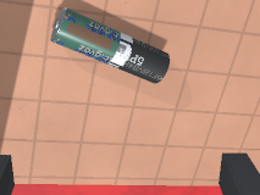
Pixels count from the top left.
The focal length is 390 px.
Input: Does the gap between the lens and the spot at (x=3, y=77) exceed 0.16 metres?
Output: yes
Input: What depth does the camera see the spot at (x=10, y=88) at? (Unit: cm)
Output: Roughly 24.1 centimetres from the viewpoint.
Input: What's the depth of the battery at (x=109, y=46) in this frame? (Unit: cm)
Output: Maybe 21.8 centimetres.
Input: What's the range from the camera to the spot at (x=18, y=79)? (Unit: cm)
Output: Around 24.0 centimetres.
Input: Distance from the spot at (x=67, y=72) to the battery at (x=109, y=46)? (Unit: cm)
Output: roughly 4.0 centimetres
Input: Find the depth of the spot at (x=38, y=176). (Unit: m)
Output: Roughly 0.281 metres.
